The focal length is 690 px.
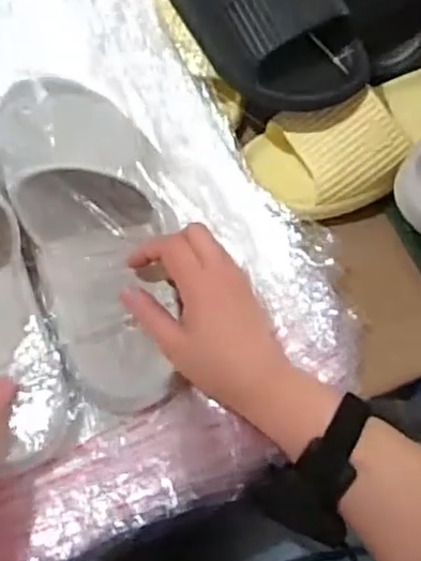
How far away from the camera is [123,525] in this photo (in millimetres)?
453

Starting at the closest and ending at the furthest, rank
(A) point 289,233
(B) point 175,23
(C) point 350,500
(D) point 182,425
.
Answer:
(C) point 350,500 → (D) point 182,425 → (A) point 289,233 → (B) point 175,23

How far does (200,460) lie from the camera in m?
0.475

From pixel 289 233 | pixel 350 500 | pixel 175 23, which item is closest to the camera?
pixel 350 500

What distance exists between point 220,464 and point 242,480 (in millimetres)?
19

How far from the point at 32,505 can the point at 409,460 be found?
0.805ft

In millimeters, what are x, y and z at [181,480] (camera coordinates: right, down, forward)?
(-19, 133, 465)

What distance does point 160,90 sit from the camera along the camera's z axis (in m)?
0.572

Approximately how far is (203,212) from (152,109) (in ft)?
0.319

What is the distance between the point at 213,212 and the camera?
0.547 metres

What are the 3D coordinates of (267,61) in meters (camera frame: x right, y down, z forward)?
(0.046, -0.177, 0.547)

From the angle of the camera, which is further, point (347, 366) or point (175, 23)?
point (175, 23)

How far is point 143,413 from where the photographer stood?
0.491m

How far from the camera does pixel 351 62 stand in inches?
21.44

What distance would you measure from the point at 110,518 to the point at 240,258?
21.0 cm

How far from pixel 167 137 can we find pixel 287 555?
0.352m

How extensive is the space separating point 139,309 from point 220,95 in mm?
240

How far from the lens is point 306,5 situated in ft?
1.773

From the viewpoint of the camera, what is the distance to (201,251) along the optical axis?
495 millimetres

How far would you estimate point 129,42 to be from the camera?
577mm

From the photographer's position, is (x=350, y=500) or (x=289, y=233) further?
(x=289, y=233)

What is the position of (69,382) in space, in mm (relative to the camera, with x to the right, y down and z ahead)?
(-95, 69, 478)

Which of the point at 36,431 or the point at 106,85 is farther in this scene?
the point at 106,85
